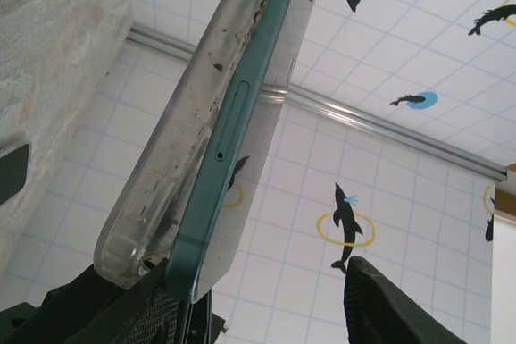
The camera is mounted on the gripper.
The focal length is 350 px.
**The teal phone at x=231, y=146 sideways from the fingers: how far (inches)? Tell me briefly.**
Maybe 0.3 inches to the left.

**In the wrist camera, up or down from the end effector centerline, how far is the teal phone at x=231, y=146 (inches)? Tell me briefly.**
1.5 inches up relative to the gripper axis.

